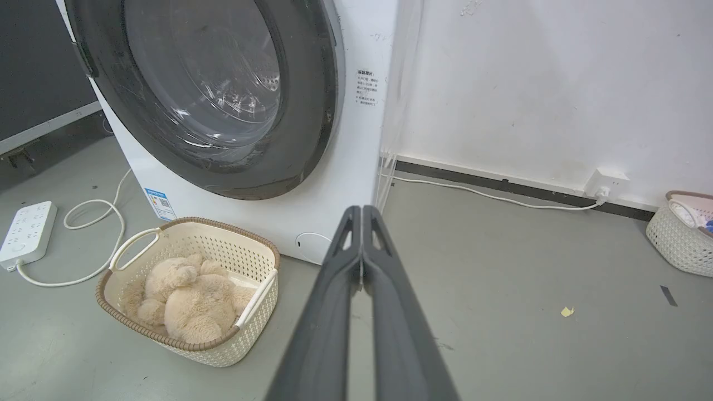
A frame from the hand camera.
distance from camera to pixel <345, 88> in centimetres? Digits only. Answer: 39.1
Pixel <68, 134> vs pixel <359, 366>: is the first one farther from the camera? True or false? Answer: true
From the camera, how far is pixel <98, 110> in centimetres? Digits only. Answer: 114.2
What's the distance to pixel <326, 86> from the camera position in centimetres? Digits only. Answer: 35.8
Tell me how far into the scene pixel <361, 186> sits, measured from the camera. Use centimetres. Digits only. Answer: 48.6
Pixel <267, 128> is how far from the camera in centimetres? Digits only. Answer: 48.6
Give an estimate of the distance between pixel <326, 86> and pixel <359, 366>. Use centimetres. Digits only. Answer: 50.5
